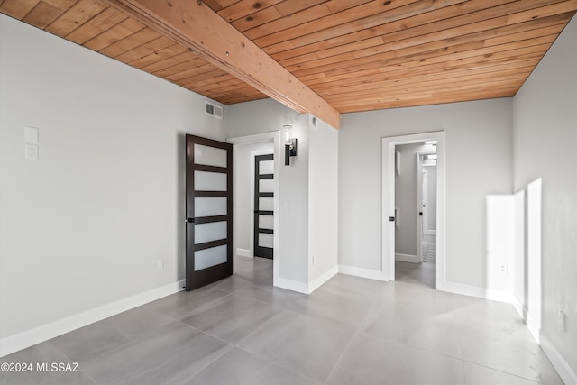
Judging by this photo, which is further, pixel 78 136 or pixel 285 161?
pixel 285 161

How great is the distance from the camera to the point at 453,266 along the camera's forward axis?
3721 millimetres

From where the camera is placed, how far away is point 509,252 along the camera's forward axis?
344 cm

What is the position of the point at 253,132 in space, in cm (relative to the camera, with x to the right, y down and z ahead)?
(-52, -91, 410)

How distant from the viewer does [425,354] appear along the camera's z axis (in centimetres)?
225

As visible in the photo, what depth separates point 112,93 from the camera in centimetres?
289

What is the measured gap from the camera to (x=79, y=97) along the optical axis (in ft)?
8.68

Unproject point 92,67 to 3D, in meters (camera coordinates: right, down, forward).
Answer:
(-1.96, -1.25, 2.72)

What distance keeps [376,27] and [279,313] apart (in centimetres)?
286

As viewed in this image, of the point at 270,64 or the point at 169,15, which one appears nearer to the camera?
the point at 169,15

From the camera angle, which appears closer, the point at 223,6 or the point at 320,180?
the point at 223,6

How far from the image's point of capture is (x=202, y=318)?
284cm

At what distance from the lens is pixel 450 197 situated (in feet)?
12.3

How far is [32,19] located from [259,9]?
1925 mm

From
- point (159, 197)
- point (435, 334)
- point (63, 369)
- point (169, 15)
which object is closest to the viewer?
point (169, 15)

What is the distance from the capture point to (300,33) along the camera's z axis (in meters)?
2.19

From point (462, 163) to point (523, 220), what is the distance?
1005mm

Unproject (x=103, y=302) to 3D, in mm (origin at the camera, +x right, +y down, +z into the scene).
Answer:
(-1912, 1135, 2805)

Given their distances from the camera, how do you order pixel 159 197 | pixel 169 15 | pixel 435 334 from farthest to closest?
pixel 159 197 → pixel 435 334 → pixel 169 15

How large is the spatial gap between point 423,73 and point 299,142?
1610 millimetres

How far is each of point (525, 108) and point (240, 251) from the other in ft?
16.7

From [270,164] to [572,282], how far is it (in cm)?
446

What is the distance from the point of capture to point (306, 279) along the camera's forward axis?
11.8ft
